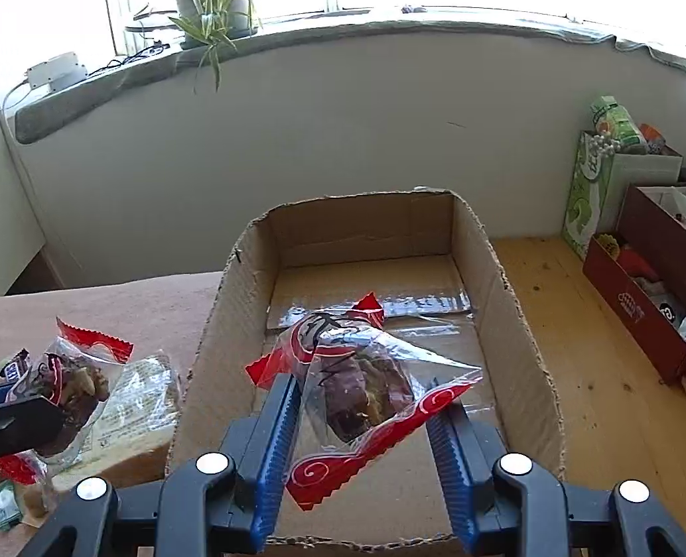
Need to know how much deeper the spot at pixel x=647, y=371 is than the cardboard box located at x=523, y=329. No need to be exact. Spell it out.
Three hundred one millimetres
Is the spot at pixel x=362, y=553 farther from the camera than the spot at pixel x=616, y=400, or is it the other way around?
The spot at pixel x=616, y=400
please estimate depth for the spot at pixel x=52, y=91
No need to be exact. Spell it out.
Six hundred fifty-three millimetres
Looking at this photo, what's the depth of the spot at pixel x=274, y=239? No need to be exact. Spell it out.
Three hundred forty-seven millimetres
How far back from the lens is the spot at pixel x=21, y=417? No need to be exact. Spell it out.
One hundred eight millimetres
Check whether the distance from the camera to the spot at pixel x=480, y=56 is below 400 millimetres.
No
